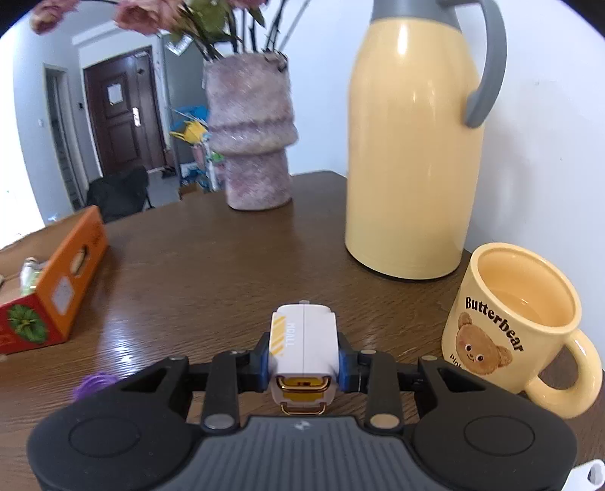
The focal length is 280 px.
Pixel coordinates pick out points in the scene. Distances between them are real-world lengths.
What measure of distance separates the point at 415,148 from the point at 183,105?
9.384 ft

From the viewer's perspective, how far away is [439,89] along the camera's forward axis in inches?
6.48

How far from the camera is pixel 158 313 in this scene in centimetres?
25.1

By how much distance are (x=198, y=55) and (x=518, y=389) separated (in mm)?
3089

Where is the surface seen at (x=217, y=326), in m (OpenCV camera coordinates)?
(-0.076, 0.047, 0.236)

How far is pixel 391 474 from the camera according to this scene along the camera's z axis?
40 millimetres

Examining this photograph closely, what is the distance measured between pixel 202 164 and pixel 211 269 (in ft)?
7.354

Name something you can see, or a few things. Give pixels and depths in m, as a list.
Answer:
- white charger (303, 348): 0.114 m

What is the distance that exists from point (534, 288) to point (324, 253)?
0.222 metres

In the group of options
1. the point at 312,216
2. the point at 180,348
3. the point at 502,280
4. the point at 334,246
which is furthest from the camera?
the point at 312,216

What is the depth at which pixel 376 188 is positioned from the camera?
0.240 meters

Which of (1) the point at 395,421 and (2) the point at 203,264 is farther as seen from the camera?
(2) the point at 203,264

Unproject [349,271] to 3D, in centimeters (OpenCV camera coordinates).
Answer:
(4.7, -0.1, 28.8)

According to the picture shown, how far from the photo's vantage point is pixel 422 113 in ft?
0.587

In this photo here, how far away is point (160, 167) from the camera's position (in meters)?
3.863

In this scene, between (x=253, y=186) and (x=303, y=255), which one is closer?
(x=303, y=255)

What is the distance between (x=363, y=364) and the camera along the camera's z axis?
97mm

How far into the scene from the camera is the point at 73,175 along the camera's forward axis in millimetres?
2564
